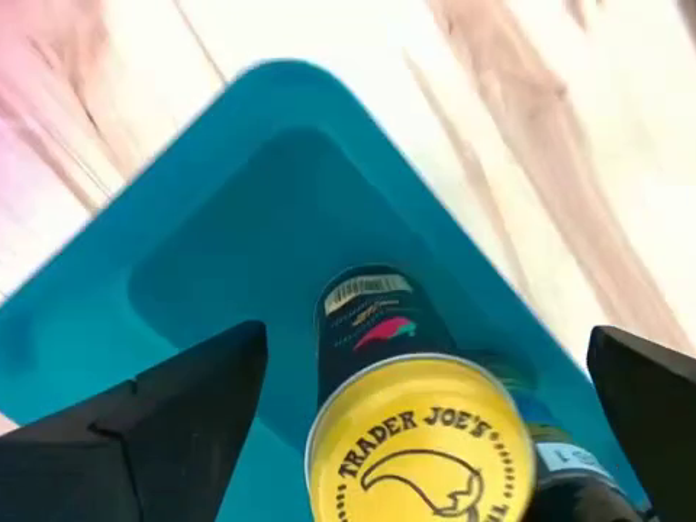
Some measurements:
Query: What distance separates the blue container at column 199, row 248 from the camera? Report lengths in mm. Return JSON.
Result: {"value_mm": 196}
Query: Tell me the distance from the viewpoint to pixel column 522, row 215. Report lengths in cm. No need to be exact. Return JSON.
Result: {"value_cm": 20}
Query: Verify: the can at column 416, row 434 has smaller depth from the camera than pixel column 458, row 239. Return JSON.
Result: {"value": true}
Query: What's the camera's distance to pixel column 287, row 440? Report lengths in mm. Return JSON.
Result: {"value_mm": 217}
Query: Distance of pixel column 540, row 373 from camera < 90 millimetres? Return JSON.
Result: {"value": false}
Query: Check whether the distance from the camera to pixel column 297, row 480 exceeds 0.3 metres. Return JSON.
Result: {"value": false}
